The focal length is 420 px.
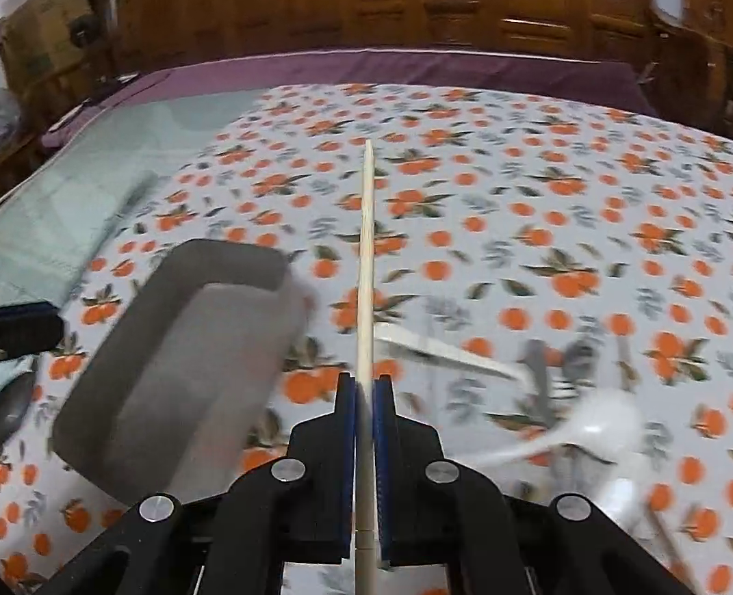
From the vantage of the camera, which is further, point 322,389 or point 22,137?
point 22,137

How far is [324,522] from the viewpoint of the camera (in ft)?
0.228

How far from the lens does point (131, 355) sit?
296mm

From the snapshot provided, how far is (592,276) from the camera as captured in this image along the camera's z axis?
317 mm

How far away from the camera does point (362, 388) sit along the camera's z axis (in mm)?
123

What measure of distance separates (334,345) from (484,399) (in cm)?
11.5

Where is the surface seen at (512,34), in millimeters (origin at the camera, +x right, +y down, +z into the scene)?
(417, -743, 976)

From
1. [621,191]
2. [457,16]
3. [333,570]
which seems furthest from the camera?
[457,16]

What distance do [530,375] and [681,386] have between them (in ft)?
0.400

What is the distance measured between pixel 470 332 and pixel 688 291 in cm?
20.8

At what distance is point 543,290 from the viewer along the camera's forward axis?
31.6cm

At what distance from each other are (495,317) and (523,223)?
11.5cm

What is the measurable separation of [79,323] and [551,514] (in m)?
0.445

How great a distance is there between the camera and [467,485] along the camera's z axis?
76 mm

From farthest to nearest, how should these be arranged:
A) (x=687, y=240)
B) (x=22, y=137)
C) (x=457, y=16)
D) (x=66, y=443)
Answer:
(x=22, y=137) > (x=457, y=16) > (x=687, y=240) > (x=66, y=443)

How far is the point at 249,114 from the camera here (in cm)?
62.4

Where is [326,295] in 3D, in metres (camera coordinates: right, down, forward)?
(-0.032, -0.001, 0.343)

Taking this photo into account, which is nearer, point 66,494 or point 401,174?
point 66,494

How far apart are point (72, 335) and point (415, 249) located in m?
0.352

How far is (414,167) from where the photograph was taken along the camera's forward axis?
1.471 feet

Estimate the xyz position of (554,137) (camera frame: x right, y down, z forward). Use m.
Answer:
(0.237, -0.200, 0.467)

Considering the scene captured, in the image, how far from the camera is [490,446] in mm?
243
